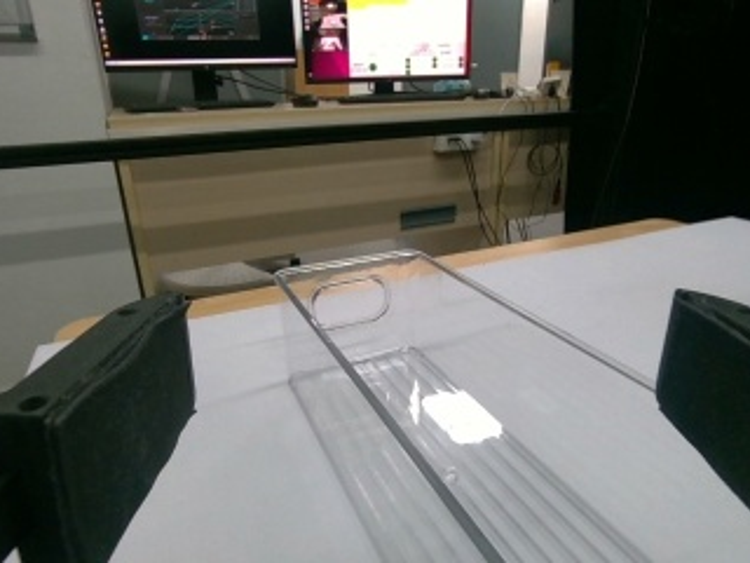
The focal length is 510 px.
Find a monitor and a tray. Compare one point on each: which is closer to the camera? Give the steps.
Monitor: pixel (380, 41), depth ≈ 182.7 cm
Tray: pixel (399, 331), depth ≈ 35.6 cm
Comparison: 35.6 < 182.7
Closer: tray
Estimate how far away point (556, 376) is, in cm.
23.8
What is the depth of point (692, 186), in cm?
161.6
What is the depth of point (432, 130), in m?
1.263
